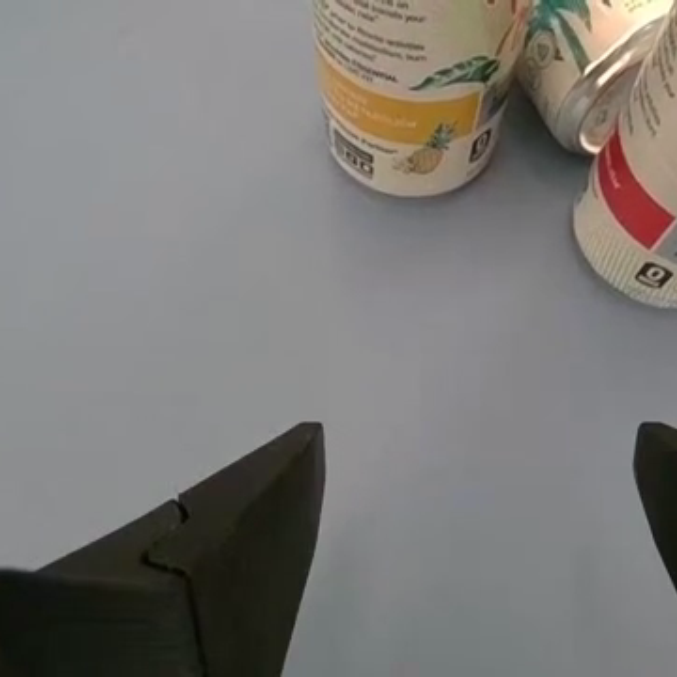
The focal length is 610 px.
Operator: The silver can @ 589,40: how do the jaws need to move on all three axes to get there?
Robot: right: 35 millimeters, then up: 77 millimeters, then forward: 91 millimeters
